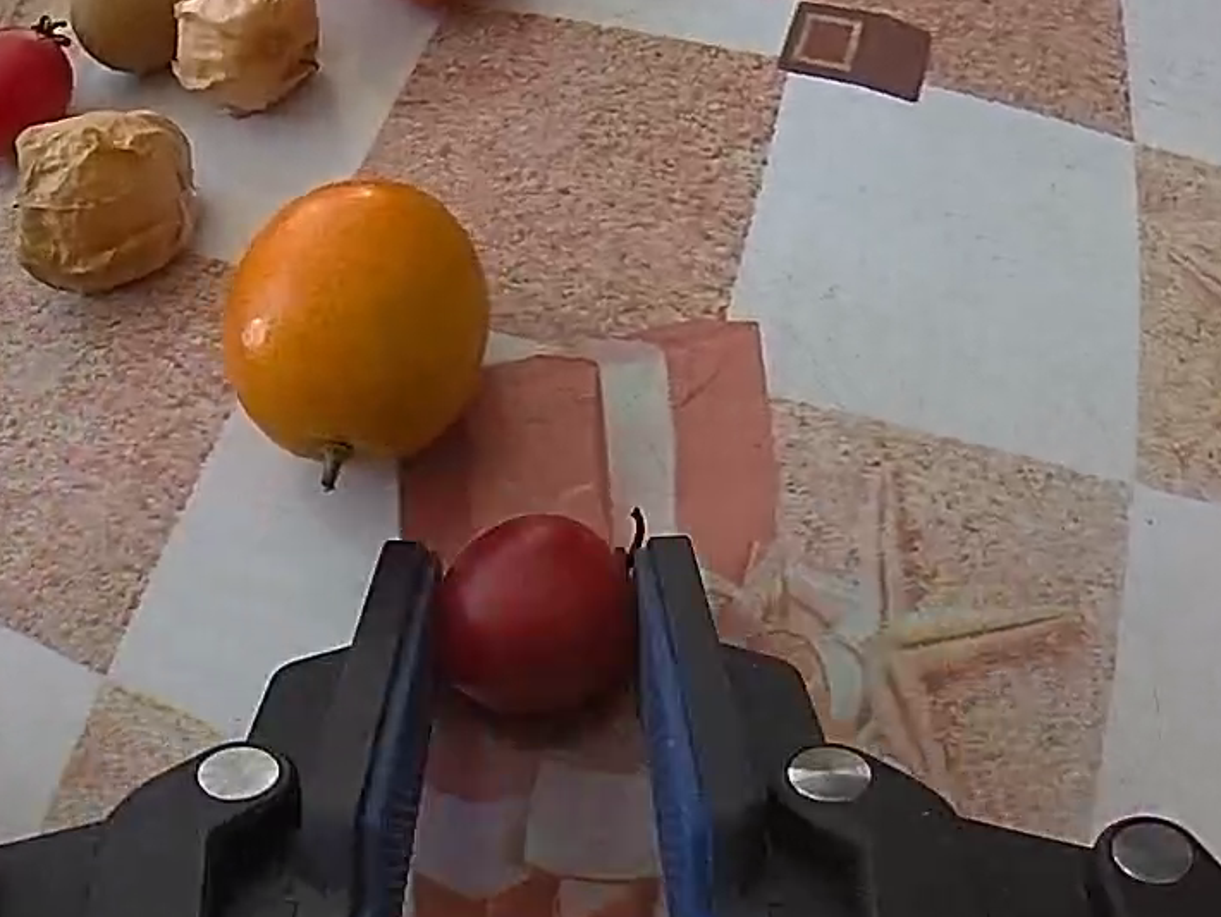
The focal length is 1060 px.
dist the small red fruit near x=14, y=81 to the tomato near x=530, y=625 - 13.1 centimetres
the small red fruit near x=14, y=81 z distance from camera - 16.8 centimetres
the orange near x=358, y=298 width across - 3.4 centimetres
